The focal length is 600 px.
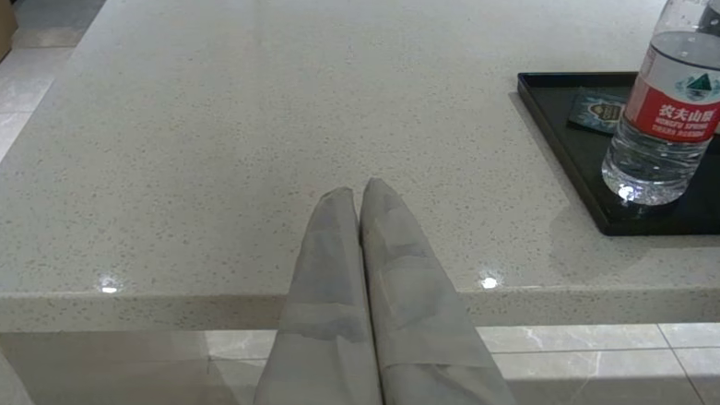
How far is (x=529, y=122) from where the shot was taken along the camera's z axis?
0.634 meters

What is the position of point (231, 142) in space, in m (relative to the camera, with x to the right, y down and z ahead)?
(-0.123, -0.058, 0.577)

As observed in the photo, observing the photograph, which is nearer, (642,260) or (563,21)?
(642,260)

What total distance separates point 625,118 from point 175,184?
37.5cm

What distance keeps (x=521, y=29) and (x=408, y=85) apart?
8.98 inches

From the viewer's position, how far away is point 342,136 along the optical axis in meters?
0.596

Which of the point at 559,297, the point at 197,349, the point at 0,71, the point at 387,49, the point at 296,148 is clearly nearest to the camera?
the point at 559,297

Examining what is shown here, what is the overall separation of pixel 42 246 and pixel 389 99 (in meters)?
0.381

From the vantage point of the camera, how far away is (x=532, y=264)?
464 millimetres

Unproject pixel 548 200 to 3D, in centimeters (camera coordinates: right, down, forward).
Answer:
(15.9, -0.1, 52.8)

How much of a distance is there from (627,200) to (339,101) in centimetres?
29.5

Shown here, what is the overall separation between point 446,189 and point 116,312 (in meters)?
0.290

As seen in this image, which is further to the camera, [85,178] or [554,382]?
[554,382]

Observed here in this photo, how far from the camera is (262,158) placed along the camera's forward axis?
0.559 meters

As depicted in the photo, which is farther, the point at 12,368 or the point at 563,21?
the point at 563,21

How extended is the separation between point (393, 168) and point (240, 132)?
158mm

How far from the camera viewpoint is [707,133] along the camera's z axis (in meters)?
0.477

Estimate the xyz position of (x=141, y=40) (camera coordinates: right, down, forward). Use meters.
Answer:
(-0.280, -0.208, 0.764)

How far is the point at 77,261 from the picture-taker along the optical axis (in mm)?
434

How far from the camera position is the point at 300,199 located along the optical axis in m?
0.511

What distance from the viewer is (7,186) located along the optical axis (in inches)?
19.68

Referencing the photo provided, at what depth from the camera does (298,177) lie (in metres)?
0.537

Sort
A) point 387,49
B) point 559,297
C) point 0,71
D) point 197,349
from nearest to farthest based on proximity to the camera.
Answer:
point 559,297
point 387,49
point 197,349
point 0,71
